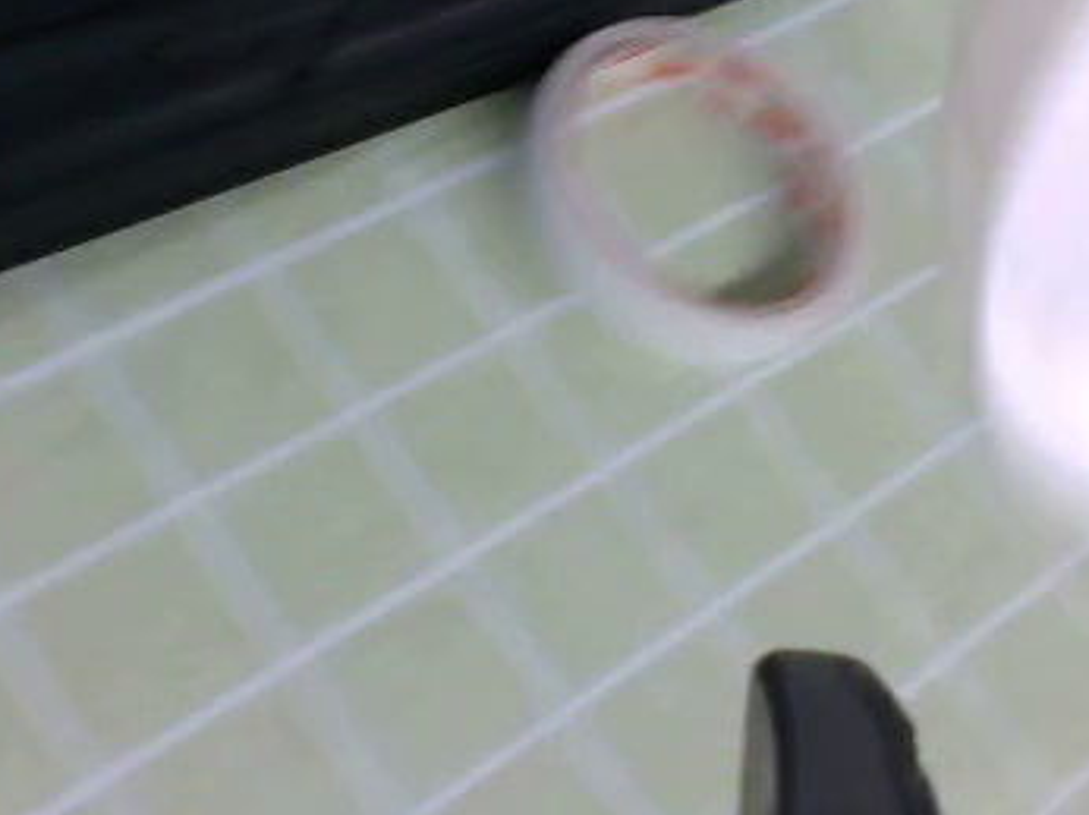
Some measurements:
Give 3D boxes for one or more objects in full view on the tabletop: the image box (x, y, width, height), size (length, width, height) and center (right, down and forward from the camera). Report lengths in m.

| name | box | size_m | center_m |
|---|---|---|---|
| white tape roll | [529, 19, 333, 346] | [0.092, 0.091, 0.018] | [0.036, -0.053, 0.487] |

